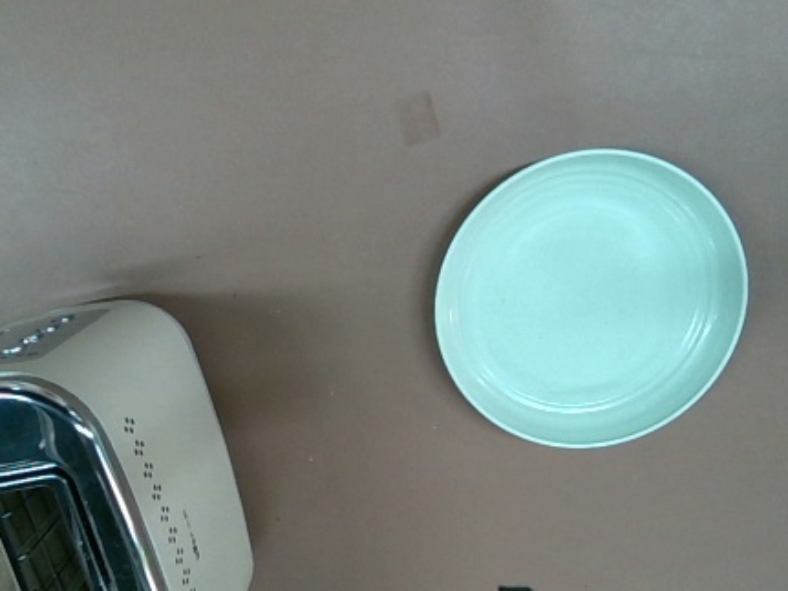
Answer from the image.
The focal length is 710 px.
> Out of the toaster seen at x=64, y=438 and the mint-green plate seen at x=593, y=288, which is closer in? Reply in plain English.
Depth-wise, of the toaster seen at x=64, y=438 and the mint-green plate seen at x=593, y=288, the nearer is the toaster.
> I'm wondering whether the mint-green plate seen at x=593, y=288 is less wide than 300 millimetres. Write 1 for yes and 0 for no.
1
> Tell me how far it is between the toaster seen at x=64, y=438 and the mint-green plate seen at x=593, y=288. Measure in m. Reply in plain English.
In the real scene, the toaster seen at x=64, y=438 and the mint-green plate seen at x=593, y=288 are separated by 0.340 metres, point to point.
